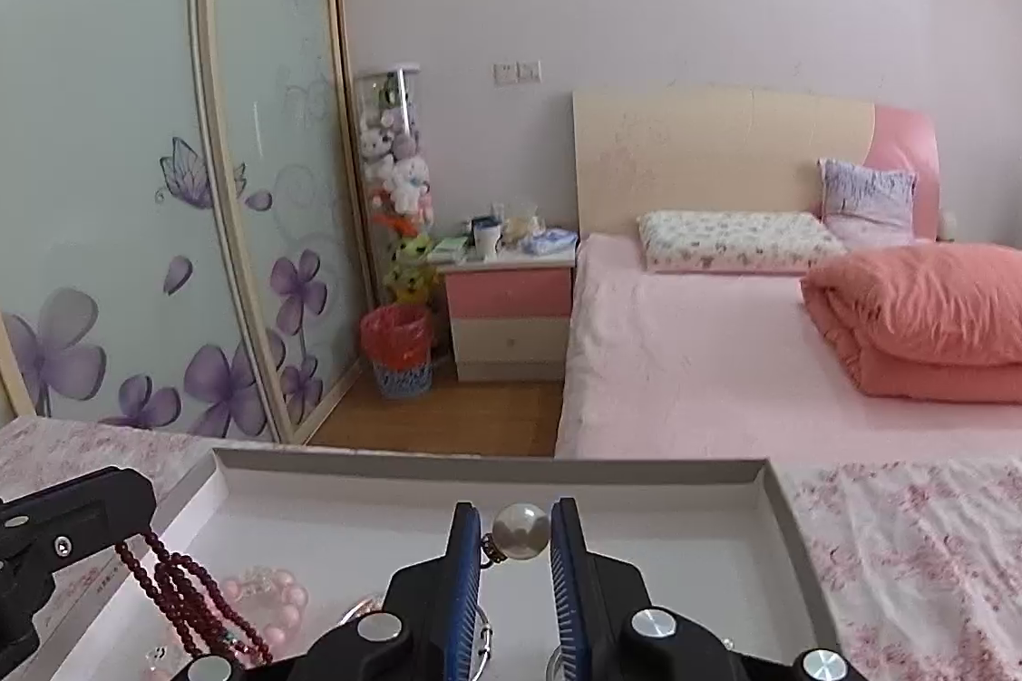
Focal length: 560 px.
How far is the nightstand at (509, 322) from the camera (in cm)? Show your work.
Physical size: about 45.6 cm
Opposite edges: (506, 251), (513, 380)
Size in pixels = sqrt((513 - 506)^2 + (380 - 251)^2) = 129 px
Depth = focal length * physical size / size in pixels = 560 * 45.6 / 129 = 198.0 cm
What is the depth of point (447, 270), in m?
1.863
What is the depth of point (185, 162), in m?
1.166
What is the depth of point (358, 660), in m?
0.067
